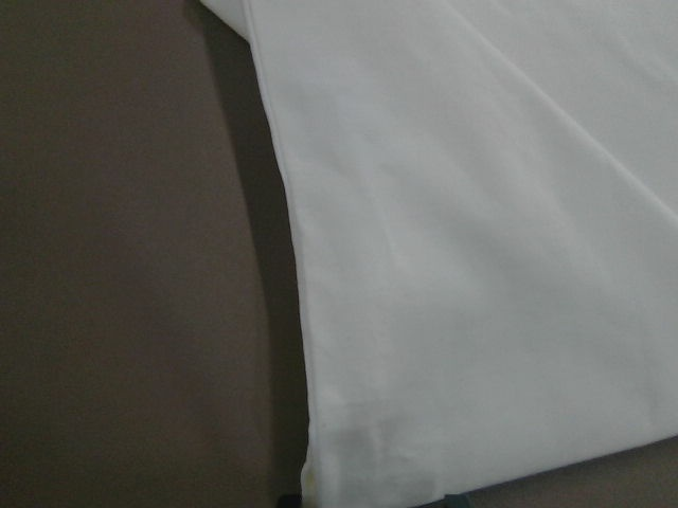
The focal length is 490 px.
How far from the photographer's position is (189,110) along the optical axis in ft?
0.59

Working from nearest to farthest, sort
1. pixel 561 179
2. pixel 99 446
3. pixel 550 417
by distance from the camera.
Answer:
1. pixel 99 446
2. pixel 550 417
3. pixel 561 179

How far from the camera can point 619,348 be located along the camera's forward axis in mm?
195

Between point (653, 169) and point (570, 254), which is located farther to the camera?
point (653, 169)

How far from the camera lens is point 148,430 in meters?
0.15

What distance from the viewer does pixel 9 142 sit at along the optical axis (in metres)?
0.17

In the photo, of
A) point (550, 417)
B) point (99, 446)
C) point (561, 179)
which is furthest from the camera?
point (561, 179)

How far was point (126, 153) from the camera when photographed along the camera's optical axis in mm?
173

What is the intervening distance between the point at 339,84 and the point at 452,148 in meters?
0.05

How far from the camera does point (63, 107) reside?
17.2 cm

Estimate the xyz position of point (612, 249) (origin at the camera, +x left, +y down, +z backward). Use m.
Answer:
(-0.115, -0.003, -0.206)

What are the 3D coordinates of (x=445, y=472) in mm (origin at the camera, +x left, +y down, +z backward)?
(-36, 73, -166)

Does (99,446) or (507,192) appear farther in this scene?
(507,192)

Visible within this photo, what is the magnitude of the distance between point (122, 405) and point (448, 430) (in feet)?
0.35

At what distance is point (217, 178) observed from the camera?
177 millimetres

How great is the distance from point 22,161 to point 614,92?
247mm

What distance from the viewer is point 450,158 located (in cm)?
20.0

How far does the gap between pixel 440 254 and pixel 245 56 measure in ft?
0.35

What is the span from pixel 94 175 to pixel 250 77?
0.07 meters

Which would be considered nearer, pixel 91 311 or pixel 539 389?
pixel 91 311

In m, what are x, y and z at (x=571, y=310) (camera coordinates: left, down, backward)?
(-0.092, 0.021, -0.194)

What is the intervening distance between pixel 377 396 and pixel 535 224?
0.10 meters

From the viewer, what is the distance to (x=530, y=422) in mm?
179
